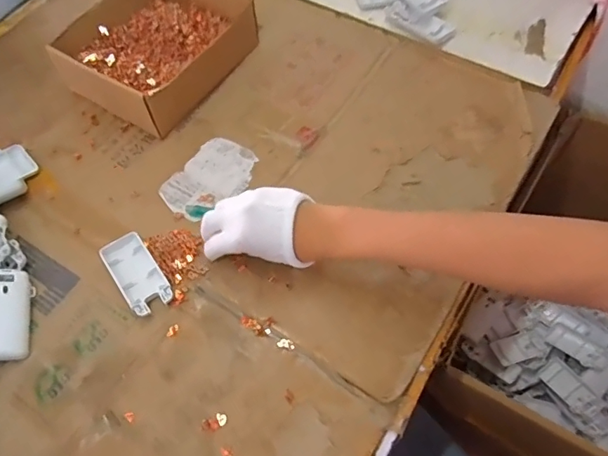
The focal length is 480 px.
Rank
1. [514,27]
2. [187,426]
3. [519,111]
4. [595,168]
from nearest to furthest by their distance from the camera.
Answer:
[187,426], [519,111], [514,27], [595,168]

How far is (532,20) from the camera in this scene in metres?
0.696

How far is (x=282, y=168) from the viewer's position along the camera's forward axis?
1.914ft

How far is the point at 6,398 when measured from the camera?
43.5 cm

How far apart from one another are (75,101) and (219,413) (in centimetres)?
45.4

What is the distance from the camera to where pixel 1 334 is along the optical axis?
0.450m

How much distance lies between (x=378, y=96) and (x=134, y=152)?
315 millimetres

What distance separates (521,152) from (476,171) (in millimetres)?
56

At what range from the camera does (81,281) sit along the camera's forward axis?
502 mm

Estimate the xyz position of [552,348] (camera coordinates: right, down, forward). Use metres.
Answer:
(0.410, 0.201, 0.808)

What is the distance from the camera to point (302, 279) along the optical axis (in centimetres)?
50.2

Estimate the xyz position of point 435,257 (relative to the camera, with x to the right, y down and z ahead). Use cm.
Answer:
(11.5, 2.7, 42.9)

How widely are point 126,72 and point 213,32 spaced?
130 millimetres

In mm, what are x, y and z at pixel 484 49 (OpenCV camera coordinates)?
(235, -232, 671)

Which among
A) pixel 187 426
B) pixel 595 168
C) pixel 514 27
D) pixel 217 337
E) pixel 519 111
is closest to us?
pixel 187 426

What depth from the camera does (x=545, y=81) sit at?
25.28 inches

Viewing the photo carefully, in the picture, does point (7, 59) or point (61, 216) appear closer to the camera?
point (61, 216)

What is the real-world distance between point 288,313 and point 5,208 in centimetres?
35.1

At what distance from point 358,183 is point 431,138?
4.45 inches

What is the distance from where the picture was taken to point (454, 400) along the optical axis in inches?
24.73

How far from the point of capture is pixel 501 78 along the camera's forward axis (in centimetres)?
64.6

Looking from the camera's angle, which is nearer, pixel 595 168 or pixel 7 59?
pixel 7 59

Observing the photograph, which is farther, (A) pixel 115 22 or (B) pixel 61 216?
(A) pixel 115 22
